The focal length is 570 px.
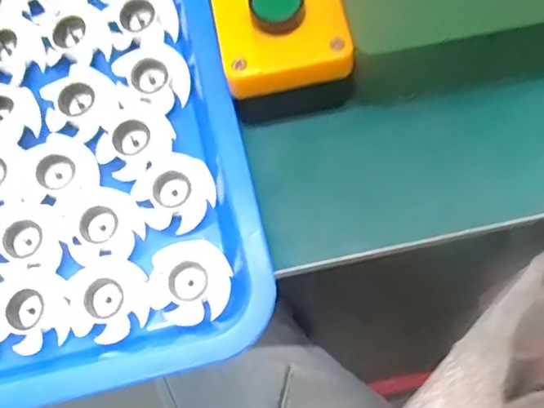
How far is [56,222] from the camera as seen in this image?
0.322m

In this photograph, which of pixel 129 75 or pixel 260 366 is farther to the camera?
pixel 260 366

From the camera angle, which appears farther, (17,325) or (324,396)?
(324,396)

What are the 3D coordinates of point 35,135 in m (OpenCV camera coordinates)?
(-0.142, -0.041, 0.341)

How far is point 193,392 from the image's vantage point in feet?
1.590

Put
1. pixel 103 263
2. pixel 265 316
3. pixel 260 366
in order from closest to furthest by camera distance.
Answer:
pixel 265 316 < pixel 103 263 < pixel 260 366

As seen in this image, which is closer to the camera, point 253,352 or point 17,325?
point 17,325

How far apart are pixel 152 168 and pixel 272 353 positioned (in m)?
0.248

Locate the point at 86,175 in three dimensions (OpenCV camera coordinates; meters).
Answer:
(-0.108, -0.017, 0.331)

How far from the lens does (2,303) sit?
0.308 meters

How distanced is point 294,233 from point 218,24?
0.403 feet

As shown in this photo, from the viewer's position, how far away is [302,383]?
1.616ft

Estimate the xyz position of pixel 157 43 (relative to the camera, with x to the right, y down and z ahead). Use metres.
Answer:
(-0.069, -0.096, 0.339)

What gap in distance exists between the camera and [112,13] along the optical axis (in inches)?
14.04

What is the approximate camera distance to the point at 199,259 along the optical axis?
308 millimetres

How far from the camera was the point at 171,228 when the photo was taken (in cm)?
32.4

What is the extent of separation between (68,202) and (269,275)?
126 millimetres

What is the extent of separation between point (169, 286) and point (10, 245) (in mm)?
94

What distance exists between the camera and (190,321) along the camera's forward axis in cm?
30.0

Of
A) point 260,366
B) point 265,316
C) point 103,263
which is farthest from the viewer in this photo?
point 260,366

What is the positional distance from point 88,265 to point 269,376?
0.743 ft

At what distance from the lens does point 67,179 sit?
330 millimetres
